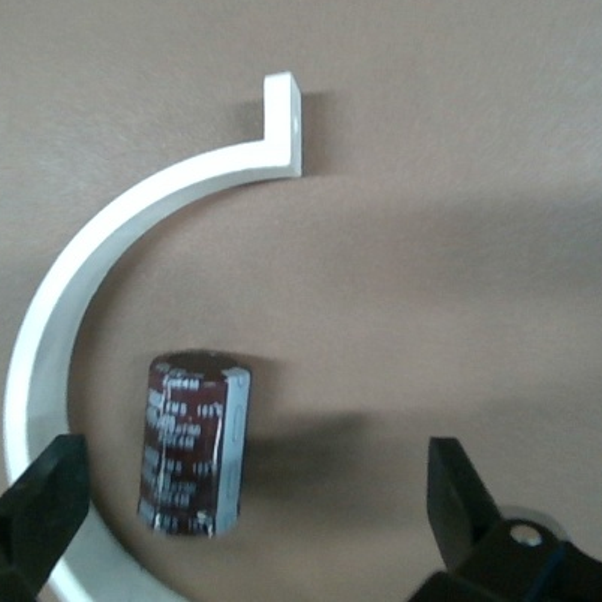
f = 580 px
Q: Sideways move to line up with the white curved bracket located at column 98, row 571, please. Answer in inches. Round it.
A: 2 inches left
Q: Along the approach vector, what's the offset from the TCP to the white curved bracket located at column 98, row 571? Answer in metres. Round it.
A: roughly 0.01 metres
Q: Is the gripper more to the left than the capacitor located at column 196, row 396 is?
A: no
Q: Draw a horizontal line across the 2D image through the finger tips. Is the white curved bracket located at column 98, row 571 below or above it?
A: below
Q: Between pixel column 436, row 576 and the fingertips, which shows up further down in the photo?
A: pixel column 436, row 576
